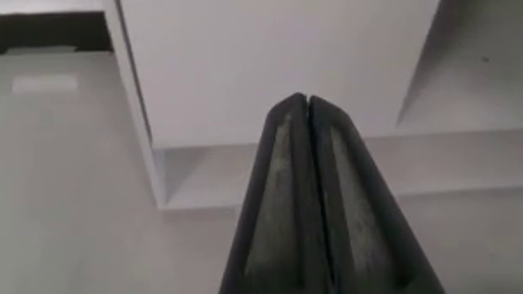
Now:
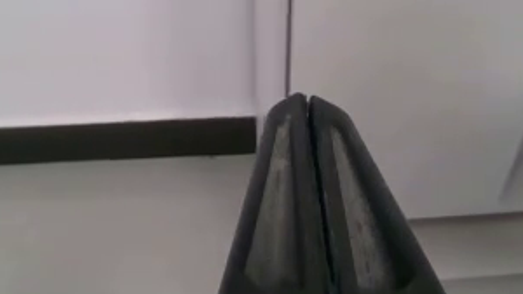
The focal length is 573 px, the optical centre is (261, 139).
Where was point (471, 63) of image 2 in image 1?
out of view
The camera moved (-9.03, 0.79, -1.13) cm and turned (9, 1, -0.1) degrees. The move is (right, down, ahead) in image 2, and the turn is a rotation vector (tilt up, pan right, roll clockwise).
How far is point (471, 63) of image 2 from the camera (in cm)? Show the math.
Match in image 1: out of view, so can't triangulate
Depth by eye ≈ 38.9 cm
